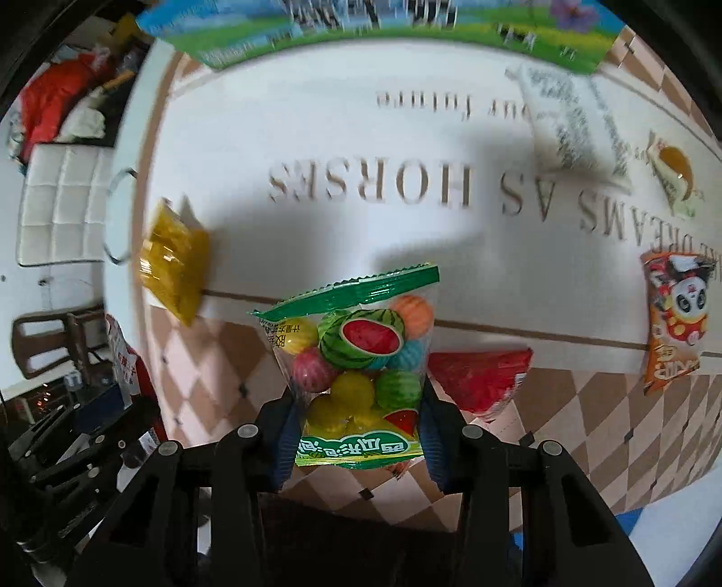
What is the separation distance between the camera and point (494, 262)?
6.25 inches

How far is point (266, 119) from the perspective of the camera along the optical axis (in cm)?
18.3

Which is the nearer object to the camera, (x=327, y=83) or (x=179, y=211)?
(x=327, y=83)

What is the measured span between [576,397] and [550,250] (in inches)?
4.41

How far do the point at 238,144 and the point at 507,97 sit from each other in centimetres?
21.5

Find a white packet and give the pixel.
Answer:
(572, 121)

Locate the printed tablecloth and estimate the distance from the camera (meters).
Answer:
(362,135), 0.167 meters

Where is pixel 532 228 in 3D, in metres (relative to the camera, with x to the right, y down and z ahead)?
(0.110, -0.049, 0.148)

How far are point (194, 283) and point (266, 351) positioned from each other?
0.094 m

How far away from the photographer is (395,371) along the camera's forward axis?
0.092 meters

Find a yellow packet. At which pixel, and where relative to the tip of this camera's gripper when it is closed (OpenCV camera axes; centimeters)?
[174, 262], offset (-16.7, -7.6, 8.1)

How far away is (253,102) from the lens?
0.183m

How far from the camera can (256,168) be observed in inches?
7.55

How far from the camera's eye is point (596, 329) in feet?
0.468

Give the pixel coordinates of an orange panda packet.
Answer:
(678, 325)

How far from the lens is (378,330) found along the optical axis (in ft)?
0.293

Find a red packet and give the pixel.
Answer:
(483, 379)

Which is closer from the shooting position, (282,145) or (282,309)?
(282,309)

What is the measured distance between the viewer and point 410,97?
0.500 ft

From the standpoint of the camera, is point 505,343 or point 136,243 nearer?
point 505,343

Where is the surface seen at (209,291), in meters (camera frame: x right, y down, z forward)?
(-0.132, -0.013, 0.223)

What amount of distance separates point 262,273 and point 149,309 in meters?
0.178
